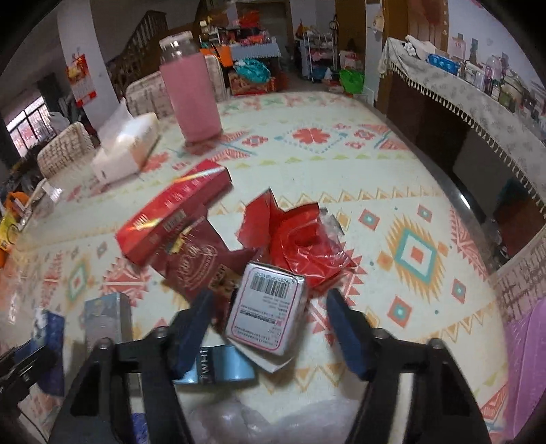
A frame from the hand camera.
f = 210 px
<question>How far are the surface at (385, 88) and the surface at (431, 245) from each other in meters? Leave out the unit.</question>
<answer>2.522</answer>
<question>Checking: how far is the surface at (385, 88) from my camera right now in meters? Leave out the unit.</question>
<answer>1.663</answer>
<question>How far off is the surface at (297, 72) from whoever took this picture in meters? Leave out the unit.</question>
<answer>3.167</answer>
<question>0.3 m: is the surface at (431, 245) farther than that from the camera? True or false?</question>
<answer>False</answer>
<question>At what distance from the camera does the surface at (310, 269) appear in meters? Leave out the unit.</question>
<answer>0.141</answer>
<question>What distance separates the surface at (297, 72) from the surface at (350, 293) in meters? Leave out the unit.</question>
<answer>4.442</answer>
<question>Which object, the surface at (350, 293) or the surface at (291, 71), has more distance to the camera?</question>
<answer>surface at (291, 71)</answer>
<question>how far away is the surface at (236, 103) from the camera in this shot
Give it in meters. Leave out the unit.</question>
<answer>0.400</answer>
